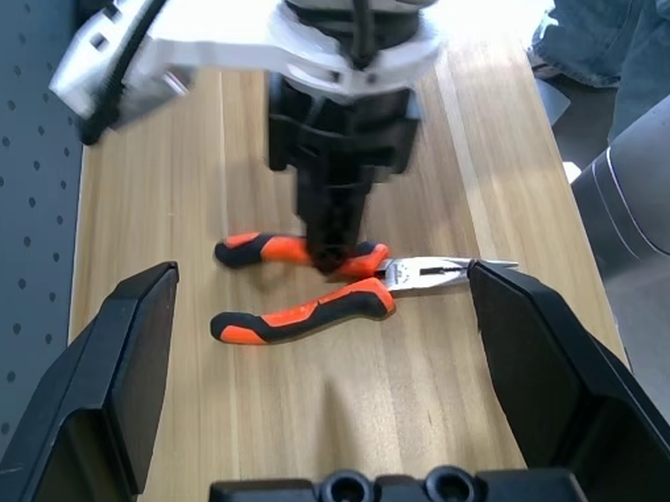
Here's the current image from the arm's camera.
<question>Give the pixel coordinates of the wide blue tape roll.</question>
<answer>no wide blue tape roll in view</answer>
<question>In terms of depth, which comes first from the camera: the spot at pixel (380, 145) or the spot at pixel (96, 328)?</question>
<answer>the spot at pixel (96, 328)</answer>
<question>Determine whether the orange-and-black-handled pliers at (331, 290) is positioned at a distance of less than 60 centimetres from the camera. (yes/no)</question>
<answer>yes</answer>
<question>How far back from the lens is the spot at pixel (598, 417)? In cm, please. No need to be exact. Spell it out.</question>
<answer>eight centimetres</answer>
